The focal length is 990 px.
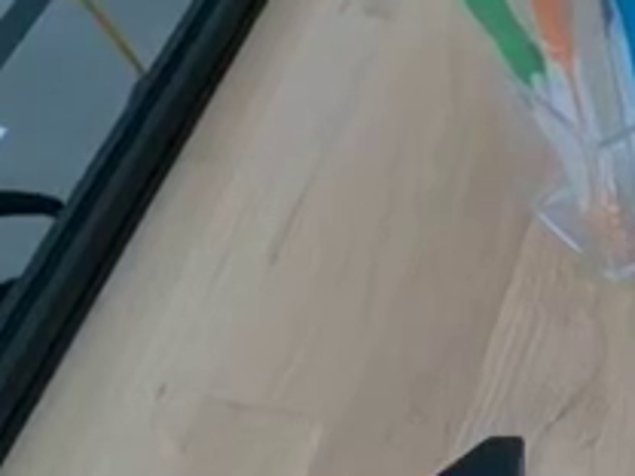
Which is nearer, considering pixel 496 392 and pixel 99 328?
pixel 496 392

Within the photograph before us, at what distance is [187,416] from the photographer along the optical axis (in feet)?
1.220

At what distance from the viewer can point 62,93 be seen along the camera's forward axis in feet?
6.085

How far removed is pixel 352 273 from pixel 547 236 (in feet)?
0.248

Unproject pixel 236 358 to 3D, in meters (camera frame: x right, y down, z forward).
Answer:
(-0.027, 0.044, 0.380)

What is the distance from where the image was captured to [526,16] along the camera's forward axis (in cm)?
29.7

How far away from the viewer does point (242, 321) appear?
1.274 feet

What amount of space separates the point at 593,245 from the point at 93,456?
0.632 ft

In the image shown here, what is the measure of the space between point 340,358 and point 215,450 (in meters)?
0.053

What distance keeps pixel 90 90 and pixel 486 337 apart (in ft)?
5.160

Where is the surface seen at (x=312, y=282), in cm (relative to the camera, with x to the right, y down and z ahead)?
(0.0, 1.7, 38.9)

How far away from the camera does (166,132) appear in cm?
44.4

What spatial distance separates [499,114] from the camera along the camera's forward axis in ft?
1.345

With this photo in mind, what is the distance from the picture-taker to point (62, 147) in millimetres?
1777

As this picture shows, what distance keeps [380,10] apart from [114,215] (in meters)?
0.149

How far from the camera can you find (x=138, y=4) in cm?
193.5

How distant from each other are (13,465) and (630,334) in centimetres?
22.3

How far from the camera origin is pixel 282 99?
0.451 metres

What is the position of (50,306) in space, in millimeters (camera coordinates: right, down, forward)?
(-94, 26, 402)
